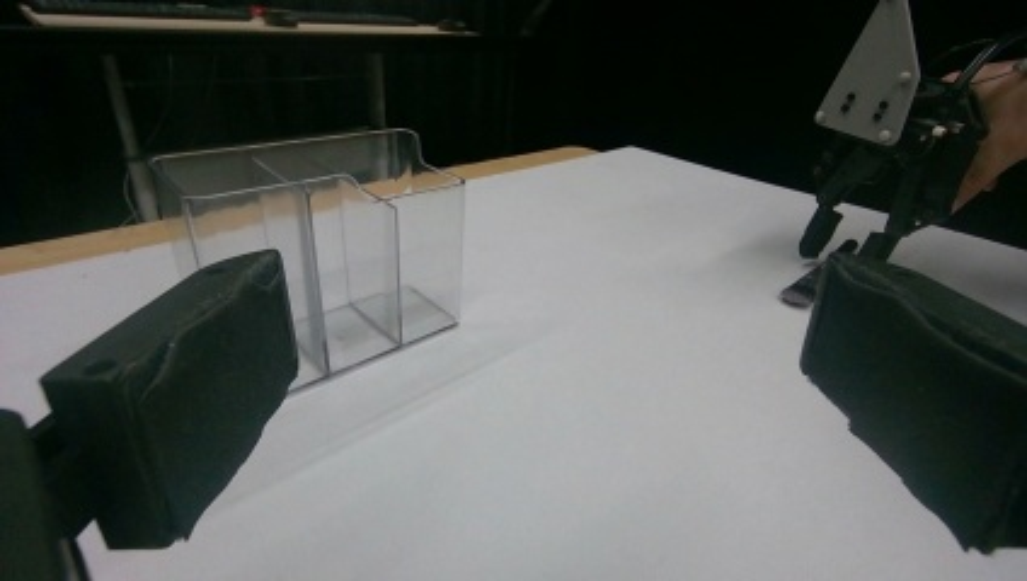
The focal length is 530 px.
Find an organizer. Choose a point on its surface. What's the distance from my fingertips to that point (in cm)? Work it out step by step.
Where the fingertips would meet: at (536, 268), depth: about 10.8 cm
Organizer: at (337, 199), depth: about 21.9 cm
Forward = object depth - fingertip depth = 21.9 - 10.8 = 11.1 cm
Right of the fingertips: about -7.8 cm
Down from the fingertips: about -3.3 cm
Total distance = sqrt(forward^2 + right^2 + down^2) = sqrt(11.1^2 + (-7.8)^2 + (-3.3)^2) = 14.0 cm
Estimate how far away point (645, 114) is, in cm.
128.4
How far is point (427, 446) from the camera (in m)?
0.22
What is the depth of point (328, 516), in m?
0.19
